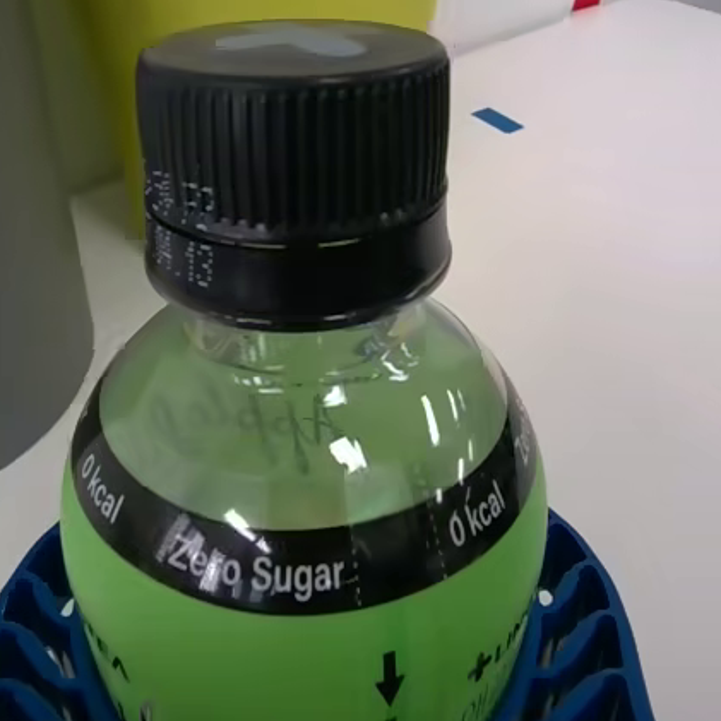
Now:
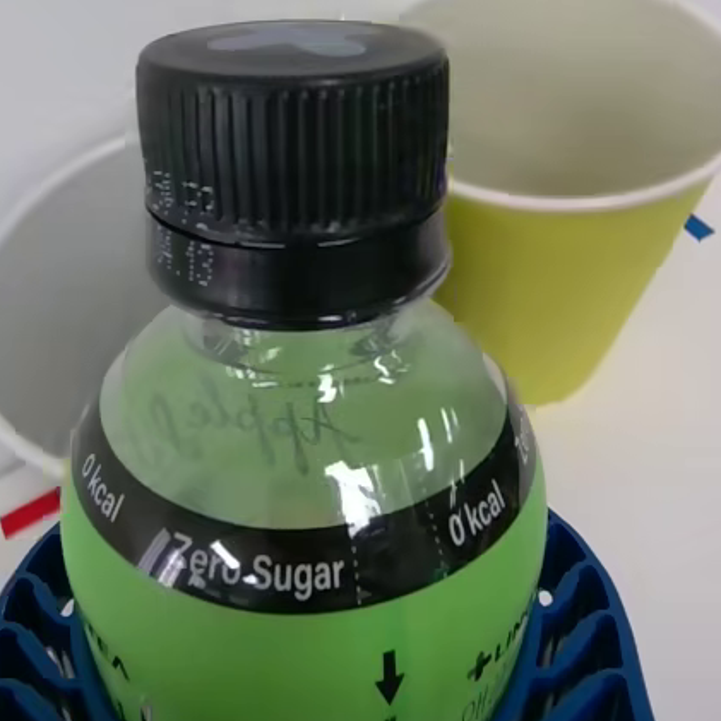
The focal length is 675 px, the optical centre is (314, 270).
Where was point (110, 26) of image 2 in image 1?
out of view
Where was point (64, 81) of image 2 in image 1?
out of view
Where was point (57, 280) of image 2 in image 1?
out of view
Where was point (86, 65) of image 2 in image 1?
out of view
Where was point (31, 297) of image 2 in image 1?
out of view
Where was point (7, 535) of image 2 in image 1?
out of view
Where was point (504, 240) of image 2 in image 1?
out of view
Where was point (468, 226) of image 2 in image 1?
out of view
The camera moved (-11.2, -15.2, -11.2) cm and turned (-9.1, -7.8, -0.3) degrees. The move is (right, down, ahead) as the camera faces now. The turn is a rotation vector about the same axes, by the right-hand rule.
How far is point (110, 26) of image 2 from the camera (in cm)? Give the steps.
In image 1: out of view, so can't triangulate
Depth by eye ≈ 33.4 cm
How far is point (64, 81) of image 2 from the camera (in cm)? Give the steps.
In image 1: out of view, so can't triangulate
Depth by eye ≈ 33.9 cm
